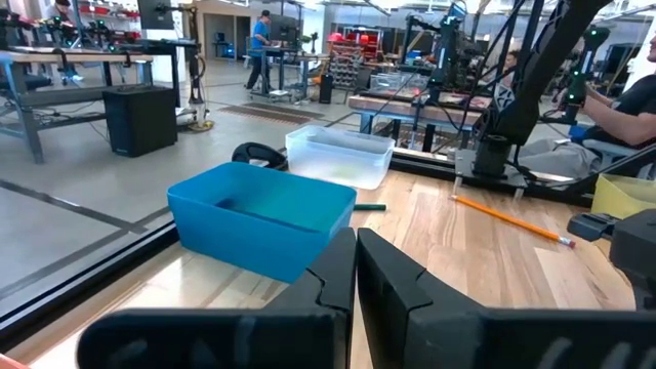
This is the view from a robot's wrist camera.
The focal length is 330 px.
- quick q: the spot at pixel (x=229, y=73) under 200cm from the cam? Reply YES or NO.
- NO.
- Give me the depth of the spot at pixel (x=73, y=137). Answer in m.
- Roughly 3.321m.
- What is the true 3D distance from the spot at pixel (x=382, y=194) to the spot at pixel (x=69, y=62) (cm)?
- Roughly 323.9cm.
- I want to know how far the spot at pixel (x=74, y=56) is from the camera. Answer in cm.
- Roughly 272.9cm.
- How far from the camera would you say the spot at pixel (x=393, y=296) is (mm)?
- Roughly 66mm.
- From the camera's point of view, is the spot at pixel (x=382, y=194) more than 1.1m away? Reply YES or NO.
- NO.
